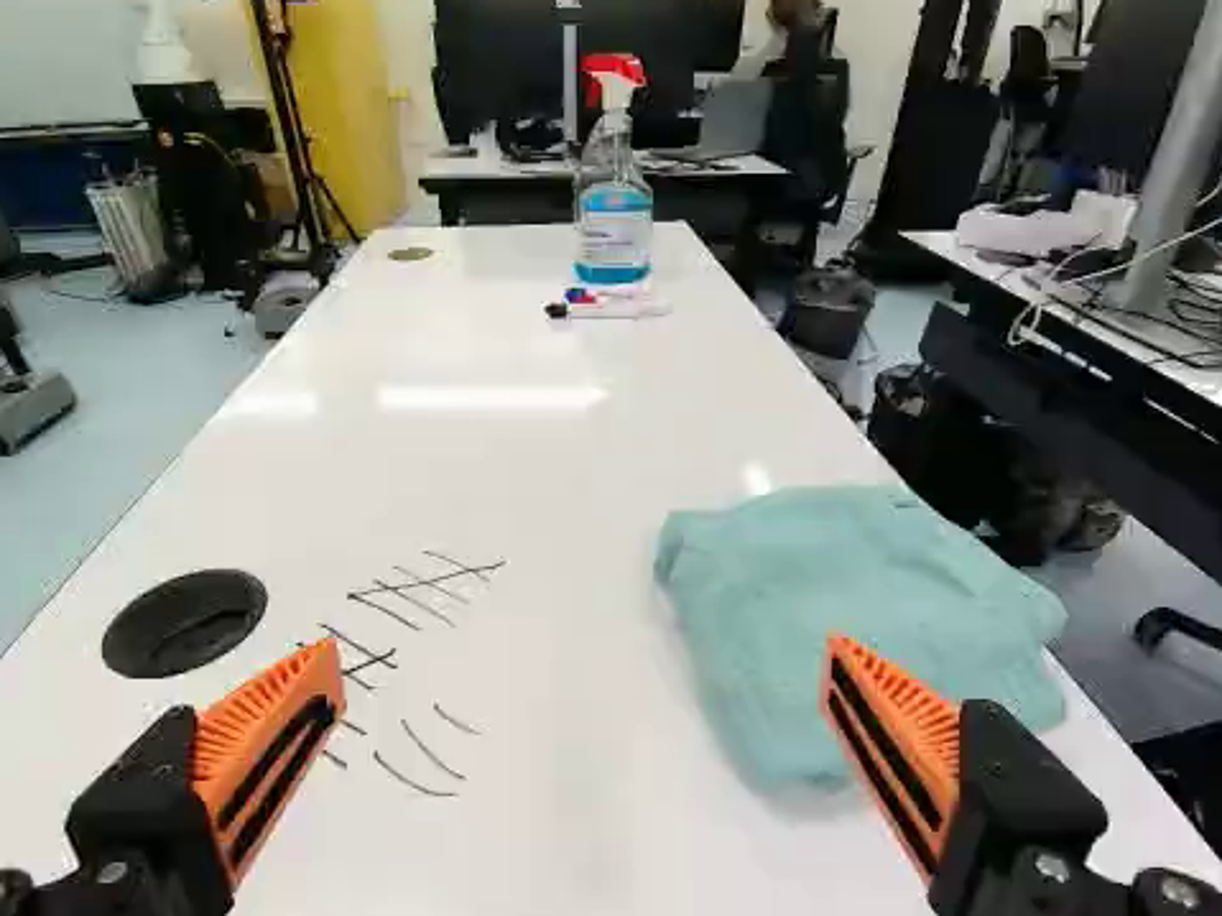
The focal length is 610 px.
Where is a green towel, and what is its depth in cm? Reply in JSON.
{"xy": [781, 572], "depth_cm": 33.9}
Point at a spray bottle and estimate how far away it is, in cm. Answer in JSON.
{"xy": [616, 200], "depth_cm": 82.3}
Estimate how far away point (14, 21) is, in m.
3.374
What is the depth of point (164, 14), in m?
2.324
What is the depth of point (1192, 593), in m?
1.475
